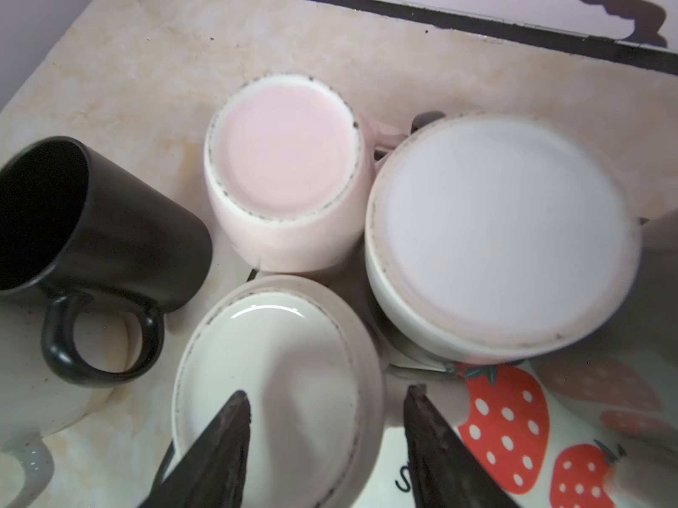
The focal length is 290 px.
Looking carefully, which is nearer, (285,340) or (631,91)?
(285,340)

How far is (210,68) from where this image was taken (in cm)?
27.3

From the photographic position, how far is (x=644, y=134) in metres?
0.181

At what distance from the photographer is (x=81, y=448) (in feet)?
0.646

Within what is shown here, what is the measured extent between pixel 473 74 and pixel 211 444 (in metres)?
0.260

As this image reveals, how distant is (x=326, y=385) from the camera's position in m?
0.097

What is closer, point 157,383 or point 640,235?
point 640,235

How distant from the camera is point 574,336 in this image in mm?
71

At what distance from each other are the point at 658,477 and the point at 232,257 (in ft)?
0.731

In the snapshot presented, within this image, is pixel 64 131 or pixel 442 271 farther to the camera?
pixel 64 131

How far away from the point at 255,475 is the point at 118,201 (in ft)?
0.441

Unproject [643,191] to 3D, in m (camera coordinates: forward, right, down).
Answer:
(0.173, 0.175, -0.034)

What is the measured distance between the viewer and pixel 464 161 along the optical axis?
87mm

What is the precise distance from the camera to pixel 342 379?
9.6 centimetres

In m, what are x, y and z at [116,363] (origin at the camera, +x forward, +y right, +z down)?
(0.195, -0.156, 0.071)

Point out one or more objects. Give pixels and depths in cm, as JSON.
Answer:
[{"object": "larger white mug", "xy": [502, 229], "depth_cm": 8.0}, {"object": "pink mug", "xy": [282, 167], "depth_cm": 9.0}]

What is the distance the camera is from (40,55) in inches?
14.94

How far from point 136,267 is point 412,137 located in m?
0.160
